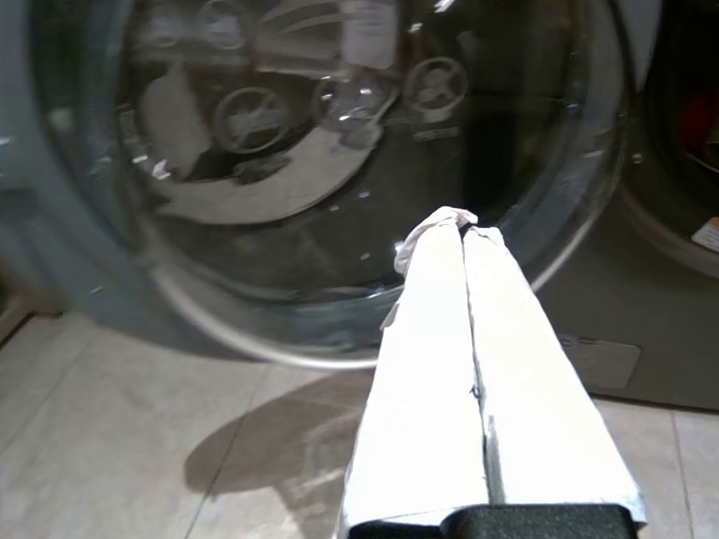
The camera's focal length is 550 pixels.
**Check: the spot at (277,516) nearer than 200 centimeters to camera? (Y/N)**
Y

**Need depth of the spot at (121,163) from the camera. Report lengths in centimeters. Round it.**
Close to 38 centimeters.

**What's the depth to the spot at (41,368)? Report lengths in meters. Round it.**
It's about 0.99 meters away.

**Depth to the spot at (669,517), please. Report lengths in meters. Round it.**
Close to 0.72 meters.

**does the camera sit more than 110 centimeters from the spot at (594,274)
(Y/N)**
N

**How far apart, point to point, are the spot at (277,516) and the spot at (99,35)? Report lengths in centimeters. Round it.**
I get 65 centimeters.

